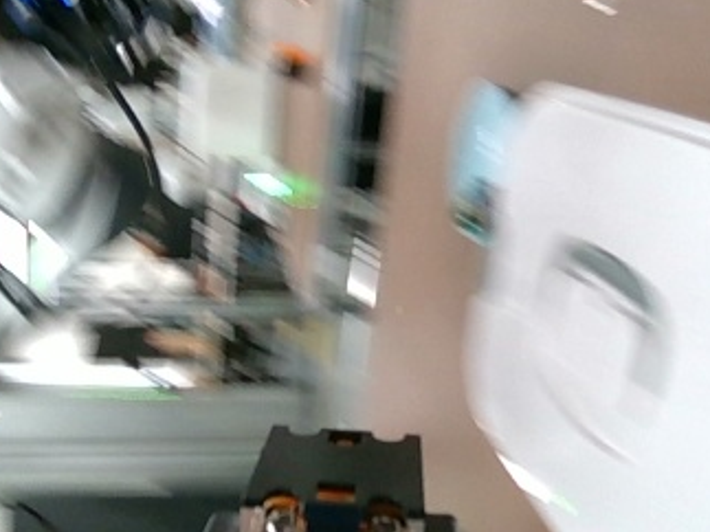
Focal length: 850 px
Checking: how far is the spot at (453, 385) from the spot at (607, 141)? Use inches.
27.6
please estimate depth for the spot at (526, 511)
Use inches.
33.6
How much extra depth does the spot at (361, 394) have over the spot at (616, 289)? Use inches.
45.8
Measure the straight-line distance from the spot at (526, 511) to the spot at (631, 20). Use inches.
19.0
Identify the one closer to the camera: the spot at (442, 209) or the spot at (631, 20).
spot at (631, 20)
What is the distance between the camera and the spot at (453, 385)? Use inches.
42.6
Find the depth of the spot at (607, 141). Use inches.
16.3
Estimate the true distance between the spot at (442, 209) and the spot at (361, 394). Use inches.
20.5
